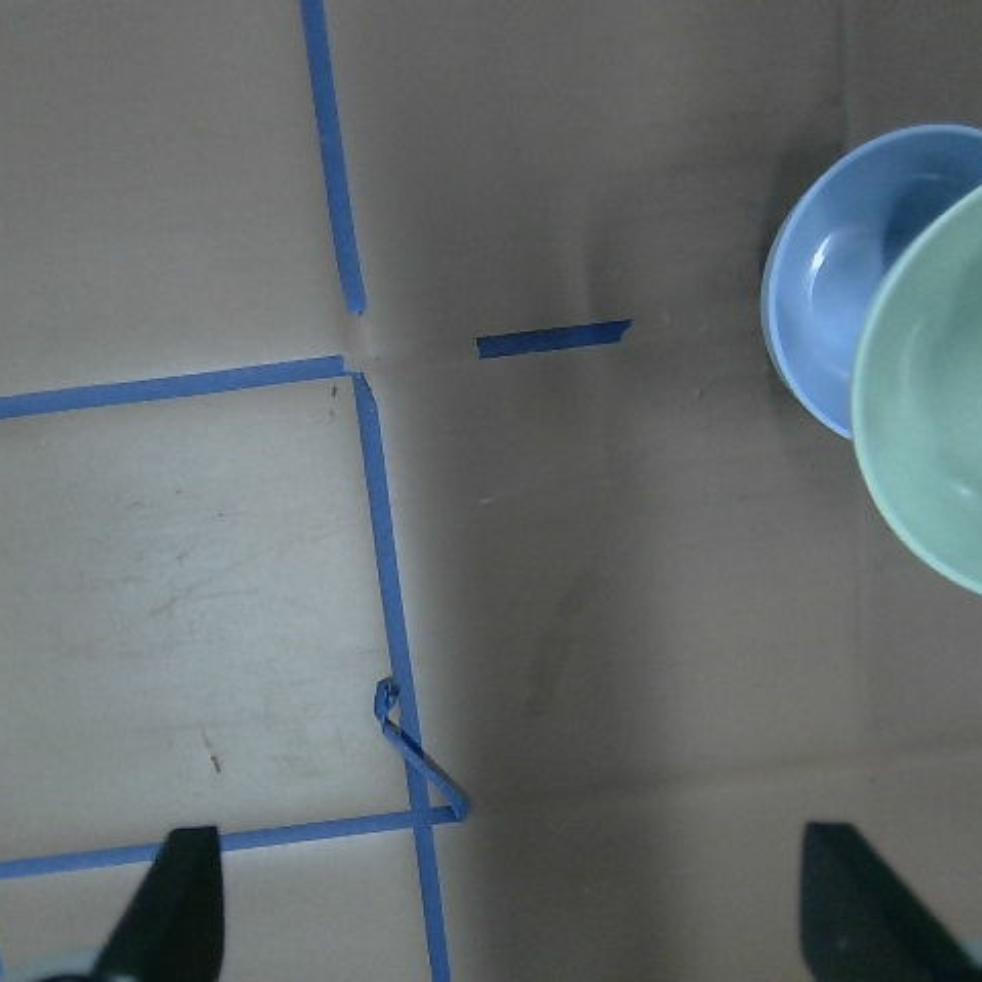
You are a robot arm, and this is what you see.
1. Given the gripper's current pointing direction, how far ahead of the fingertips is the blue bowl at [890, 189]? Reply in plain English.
In the gripper's forward direction, the gap from the tips to the blue bowl at [890, 189] measures 0.278 metres.
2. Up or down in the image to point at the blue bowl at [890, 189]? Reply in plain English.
To point right at the blue bowl at [890, 189], the image-frame shift for the gripper is up.
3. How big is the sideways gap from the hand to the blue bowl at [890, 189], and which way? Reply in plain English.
Lining my fingers up with the blue bowl at [890, 189] takes a sideways move of 0.187 metres right.
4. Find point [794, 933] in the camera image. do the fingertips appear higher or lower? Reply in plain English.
The fingertips are higher in the camera image.
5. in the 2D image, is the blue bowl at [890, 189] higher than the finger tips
Yes.
